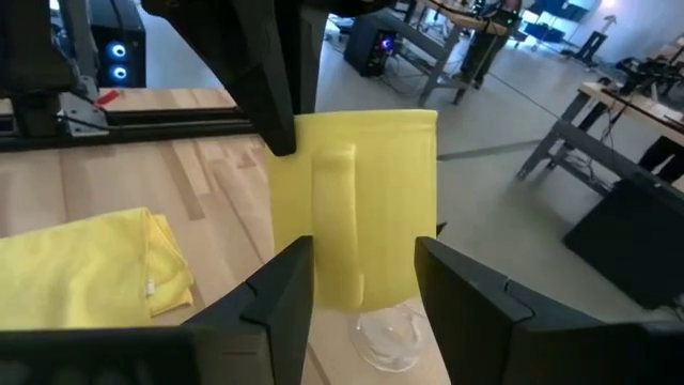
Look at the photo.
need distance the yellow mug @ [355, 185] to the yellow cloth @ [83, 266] The Euclidean distance from the yellow mug @ [355, 185] to the yellow cloth @ [83, 266] measures 418 mm.
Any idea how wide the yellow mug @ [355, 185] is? The width across the yellow mug @ [355, 185] works out to 73 mm.
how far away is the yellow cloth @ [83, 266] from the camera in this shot The yellow cloth @ [83, 266] has a depth from the camera of 403 mm.
